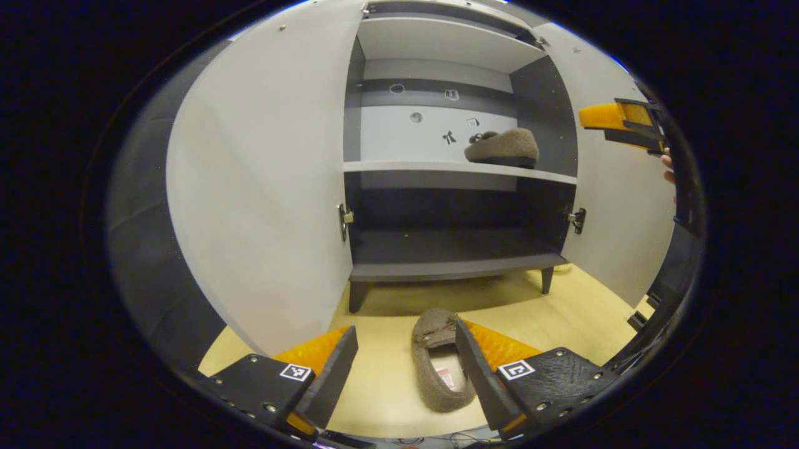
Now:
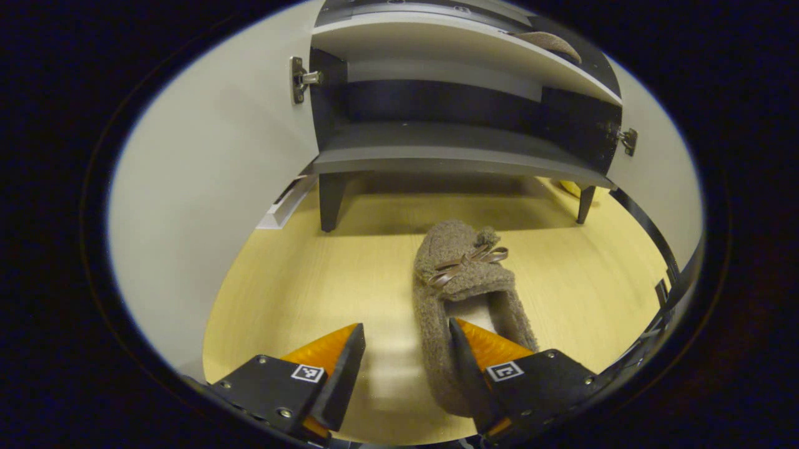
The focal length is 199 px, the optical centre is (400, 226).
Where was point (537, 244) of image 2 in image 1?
[505, 315]
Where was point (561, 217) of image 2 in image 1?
[529, 292]
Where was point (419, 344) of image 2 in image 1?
[416, 380]
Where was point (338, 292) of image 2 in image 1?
[362, 350]
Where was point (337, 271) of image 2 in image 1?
[361, 338]
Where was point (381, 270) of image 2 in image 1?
[391, 338]
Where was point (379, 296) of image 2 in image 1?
[390, 353]
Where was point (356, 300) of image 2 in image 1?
[375, 356]
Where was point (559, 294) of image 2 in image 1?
hidden
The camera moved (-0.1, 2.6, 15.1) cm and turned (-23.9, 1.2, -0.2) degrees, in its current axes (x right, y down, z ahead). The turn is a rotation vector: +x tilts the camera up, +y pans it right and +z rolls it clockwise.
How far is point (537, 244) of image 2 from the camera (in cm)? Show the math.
In image 1: (505, 315)
Lens distortion: too large to triangulate
Estimated depth: about 27.0 cm
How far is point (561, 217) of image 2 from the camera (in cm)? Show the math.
In image 1: (529, 292)
Lens distortion: too large to triangulate
Estimated depth: about 32.4 cm
